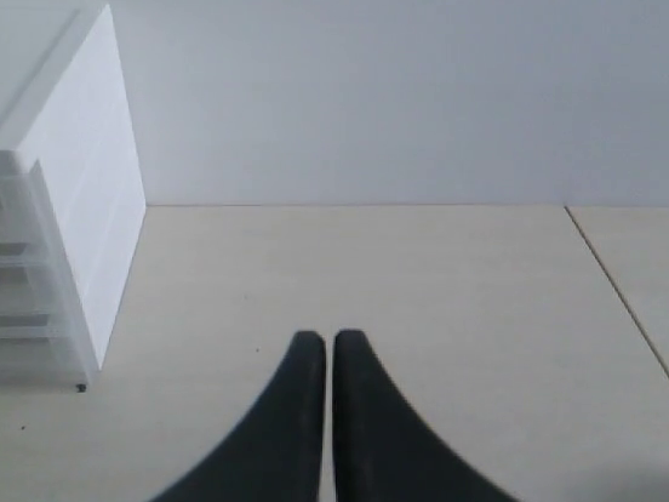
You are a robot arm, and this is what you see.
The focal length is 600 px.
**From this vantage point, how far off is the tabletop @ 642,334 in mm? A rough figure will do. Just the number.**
590

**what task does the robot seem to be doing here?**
no clear task is visible, since the gripper isn't holding anything and the surface ahead is mostly bare.

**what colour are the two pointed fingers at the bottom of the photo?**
they're a dark, nearly black colour.

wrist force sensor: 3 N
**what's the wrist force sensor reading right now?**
the wrist force sensor reads 3 N.

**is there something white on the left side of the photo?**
yes, there is

